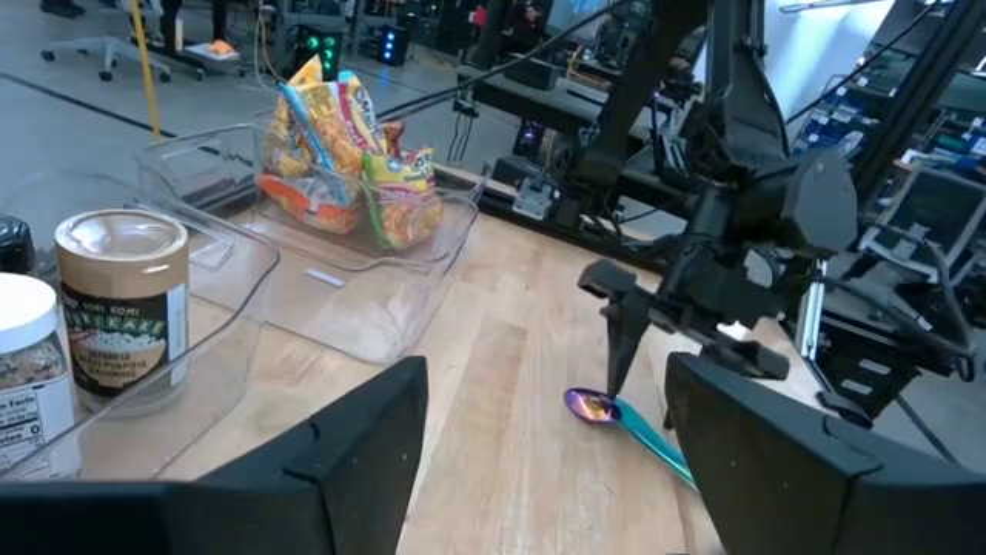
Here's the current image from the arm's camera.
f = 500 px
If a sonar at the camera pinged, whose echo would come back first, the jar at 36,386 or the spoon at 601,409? the jar
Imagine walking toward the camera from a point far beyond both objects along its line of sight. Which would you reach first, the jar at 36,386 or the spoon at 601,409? the spoon
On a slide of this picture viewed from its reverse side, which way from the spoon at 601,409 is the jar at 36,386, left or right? right
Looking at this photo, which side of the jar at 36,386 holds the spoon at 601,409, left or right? right
